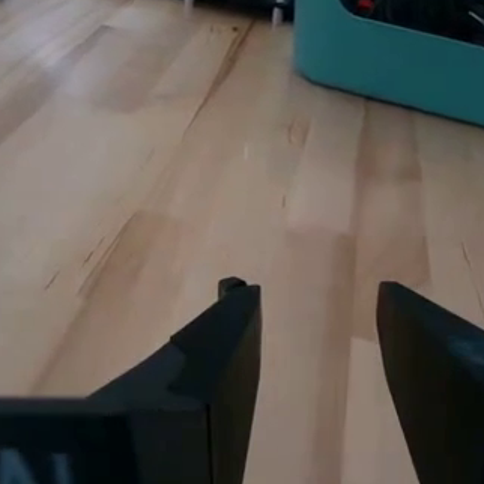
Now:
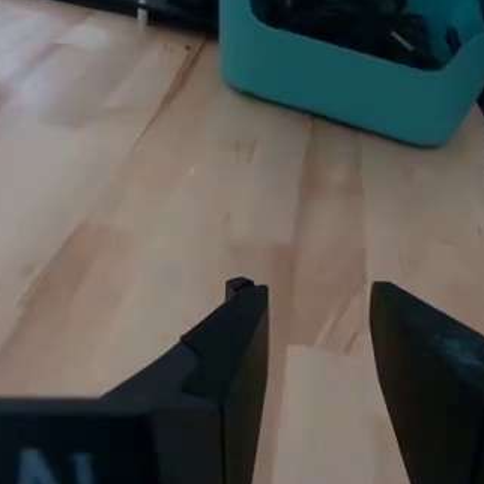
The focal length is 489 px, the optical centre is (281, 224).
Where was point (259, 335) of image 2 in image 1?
on the gripper
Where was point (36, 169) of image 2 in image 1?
[90, 154]
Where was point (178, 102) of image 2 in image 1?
[227, 86]
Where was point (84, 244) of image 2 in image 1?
[141, 231]
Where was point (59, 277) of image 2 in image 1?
[117, 265]
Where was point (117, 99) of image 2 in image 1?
[167, 83]
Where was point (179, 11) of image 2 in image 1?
out of view
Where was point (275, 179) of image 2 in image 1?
[330, 165]
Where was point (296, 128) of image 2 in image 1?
[349, 111]
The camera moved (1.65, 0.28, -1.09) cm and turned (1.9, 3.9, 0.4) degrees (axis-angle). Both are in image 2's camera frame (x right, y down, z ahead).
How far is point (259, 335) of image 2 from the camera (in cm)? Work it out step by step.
Same point in image 1: it moves with the camera, so can't triangulate
Estimated depth ≈ 8.6 cm
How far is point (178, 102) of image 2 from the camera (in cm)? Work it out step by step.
Same point in image 1: (227, 86)
Lens distortion: small
Without the rotation = (227, 86) rotated by (-1.9, -3.9, -0.4) degrees = (193, 103)
Shift in x = 193 - 178 = 15 px
Pixels from centre = 193 - 281 = -88 px
Depth = (focal length · move right - pixels from centre · move ahead) / shift = (489 · 1.65 - (-88) · (-1.09)) / 15 = (806.85 - 95.92) / 15 = 710.93 / 15 = 47.4 cm
